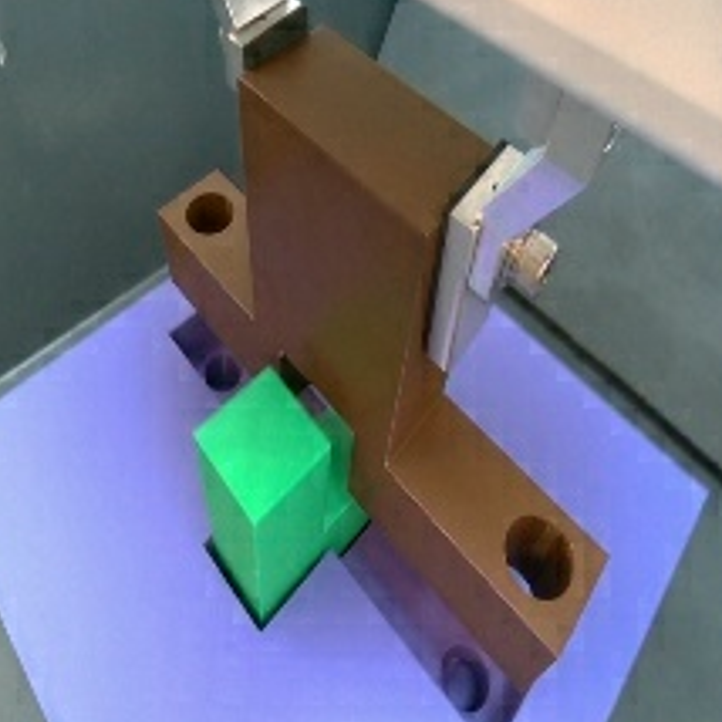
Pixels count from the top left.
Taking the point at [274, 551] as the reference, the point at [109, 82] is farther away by 11.4 cm.
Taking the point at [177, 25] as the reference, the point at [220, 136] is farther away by 4.6 cm.
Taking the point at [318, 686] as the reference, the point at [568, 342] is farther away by 16.8 cm.
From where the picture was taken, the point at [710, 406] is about 30.3 cm away.
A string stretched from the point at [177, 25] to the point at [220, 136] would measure 5.9 cm.
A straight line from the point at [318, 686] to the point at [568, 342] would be 24.0 cm long.
